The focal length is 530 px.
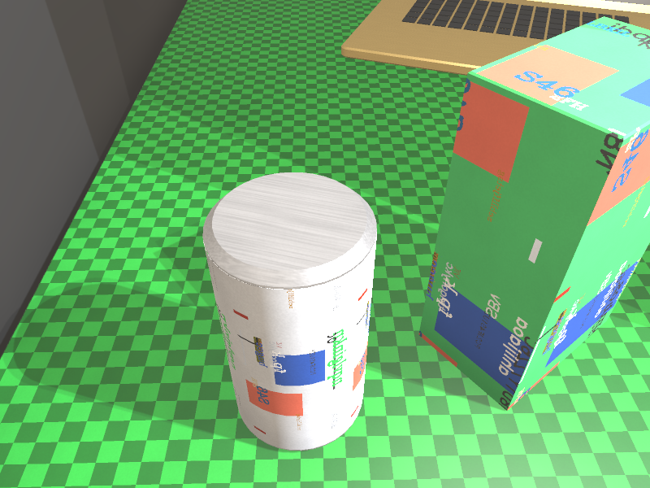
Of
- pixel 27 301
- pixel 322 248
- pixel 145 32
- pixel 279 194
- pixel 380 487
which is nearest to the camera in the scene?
pixel 322 248

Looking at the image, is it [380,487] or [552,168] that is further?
[380,487]

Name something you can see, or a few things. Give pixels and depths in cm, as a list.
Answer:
- can [294, 303]: 18.3 cm

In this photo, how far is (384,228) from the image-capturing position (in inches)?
15.03

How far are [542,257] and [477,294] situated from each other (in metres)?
0.05

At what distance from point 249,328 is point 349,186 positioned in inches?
9.44

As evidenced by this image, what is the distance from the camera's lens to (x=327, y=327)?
0.20 metres

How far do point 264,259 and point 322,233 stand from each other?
0.02m

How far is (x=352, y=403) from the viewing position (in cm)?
24.9

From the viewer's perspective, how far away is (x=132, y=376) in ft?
0.95

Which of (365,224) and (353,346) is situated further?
(353,346)

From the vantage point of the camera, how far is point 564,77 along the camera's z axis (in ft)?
0.65

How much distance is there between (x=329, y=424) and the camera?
0.803ft

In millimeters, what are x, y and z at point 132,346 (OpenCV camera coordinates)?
(-111, 59, 305)

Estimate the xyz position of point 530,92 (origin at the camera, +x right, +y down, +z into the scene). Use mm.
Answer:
(73, -54, 189)

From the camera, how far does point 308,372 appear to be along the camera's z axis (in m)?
0.21

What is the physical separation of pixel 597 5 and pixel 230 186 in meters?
0.57

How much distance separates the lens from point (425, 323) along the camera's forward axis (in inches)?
11.78
